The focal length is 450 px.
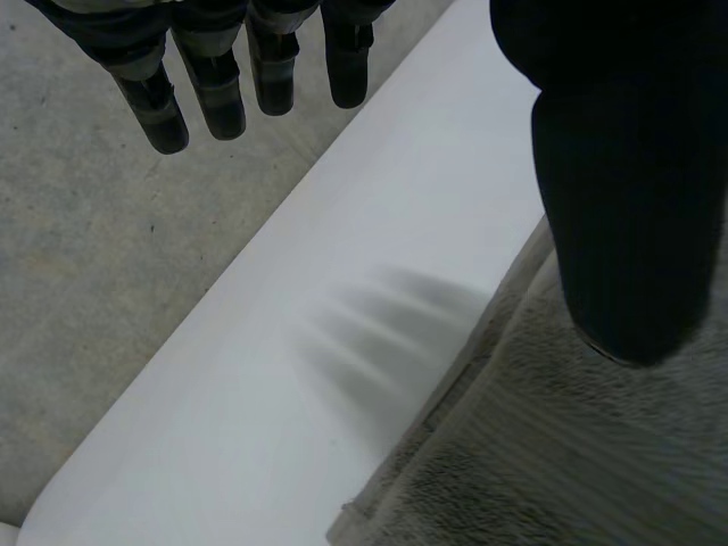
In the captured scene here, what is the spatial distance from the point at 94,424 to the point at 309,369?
1.271 feet

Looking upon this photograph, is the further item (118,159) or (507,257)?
(118,159)

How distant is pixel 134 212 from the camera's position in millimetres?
518

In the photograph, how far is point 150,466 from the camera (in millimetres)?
370

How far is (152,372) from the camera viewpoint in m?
0.517

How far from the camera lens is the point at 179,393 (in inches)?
16.88

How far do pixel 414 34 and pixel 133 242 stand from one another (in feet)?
1.610

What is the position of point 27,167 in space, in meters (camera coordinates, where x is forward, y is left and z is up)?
(0.460, 0.351, 0.114)

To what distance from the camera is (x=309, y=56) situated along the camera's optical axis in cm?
58.9

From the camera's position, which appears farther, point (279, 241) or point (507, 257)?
point (279, 241)

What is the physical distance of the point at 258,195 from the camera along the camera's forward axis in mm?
588

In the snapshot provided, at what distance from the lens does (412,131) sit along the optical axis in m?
0.459

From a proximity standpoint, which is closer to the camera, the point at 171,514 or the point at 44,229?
the point at 171,514

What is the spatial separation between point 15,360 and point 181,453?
0.279 meters

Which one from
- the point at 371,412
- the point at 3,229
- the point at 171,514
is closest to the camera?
the point at 371,412

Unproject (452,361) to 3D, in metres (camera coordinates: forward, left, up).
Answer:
(0.225, -0.044, -0.043)

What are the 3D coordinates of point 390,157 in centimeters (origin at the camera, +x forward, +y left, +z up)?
(45.1, -2.6, 12.1)

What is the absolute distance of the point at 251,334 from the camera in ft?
1.317

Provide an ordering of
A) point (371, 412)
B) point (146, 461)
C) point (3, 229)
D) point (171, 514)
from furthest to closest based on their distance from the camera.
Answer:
point (3, 229)
point (146, 461)
point (171, 514)
point (371, 412)

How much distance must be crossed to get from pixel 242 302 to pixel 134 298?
0.534ft

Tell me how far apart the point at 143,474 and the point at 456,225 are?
1.064ft

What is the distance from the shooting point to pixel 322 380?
28.8 centimetres

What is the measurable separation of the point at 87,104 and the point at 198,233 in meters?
0.180
